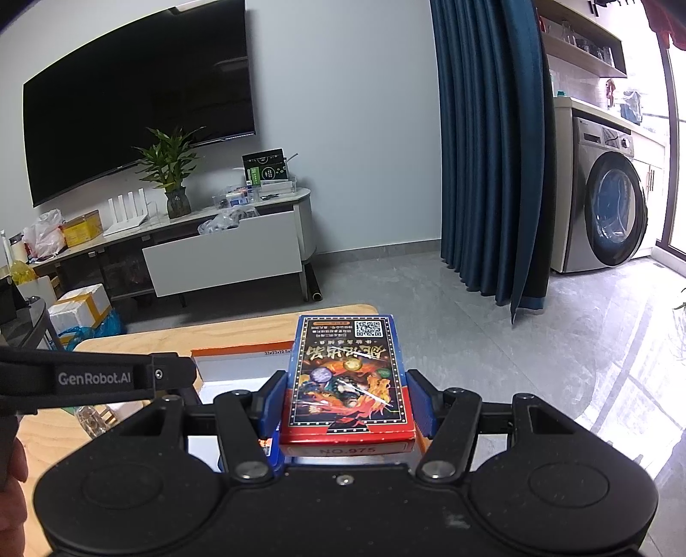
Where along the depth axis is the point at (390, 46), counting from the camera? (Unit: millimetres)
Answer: 1183 millimetres.
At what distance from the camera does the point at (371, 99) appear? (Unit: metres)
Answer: 1.309 metres.
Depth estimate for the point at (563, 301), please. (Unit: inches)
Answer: 46.0 inches.
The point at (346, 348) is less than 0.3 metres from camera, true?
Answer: Yes.
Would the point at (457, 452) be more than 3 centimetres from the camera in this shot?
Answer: Yes.
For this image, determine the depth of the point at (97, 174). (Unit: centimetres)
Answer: 116.2 centimetres.
